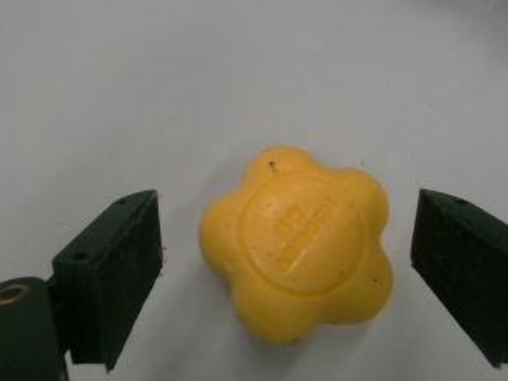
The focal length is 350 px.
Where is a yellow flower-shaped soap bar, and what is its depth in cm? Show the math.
Position in the image: (291, 229)
Edges: (210, 264), (386, 215)
Size in the image = √((386 - 210)² + (264 - 215)²) = 183 px
Actual size ≈ 5.9 cm
Distance = focal length × actual size / size in the image = 350 × 5.9 / 183 = 11.3 cm
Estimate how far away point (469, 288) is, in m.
0.077
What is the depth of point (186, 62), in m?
0.173
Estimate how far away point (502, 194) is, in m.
0.146
